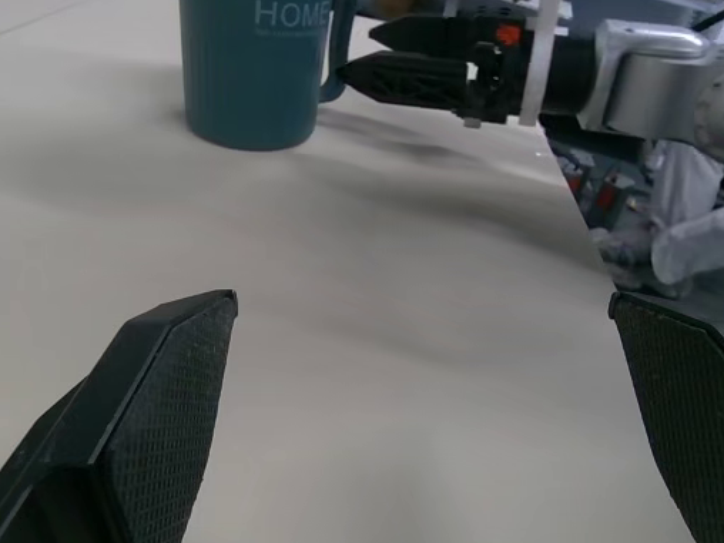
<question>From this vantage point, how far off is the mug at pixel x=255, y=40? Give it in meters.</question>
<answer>0.269 m</answer>
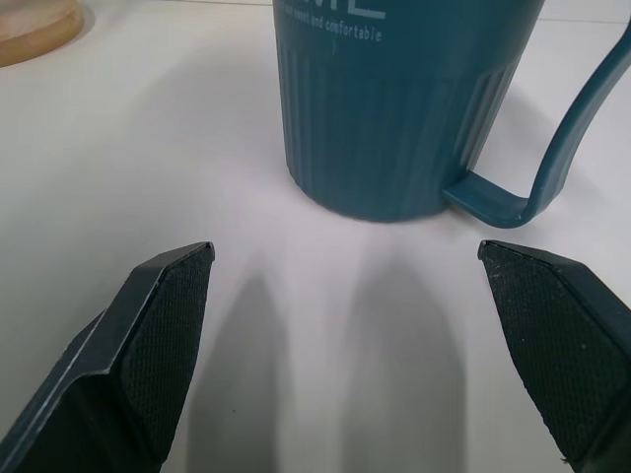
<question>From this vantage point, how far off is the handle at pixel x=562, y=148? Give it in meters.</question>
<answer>0.101 m</answer>
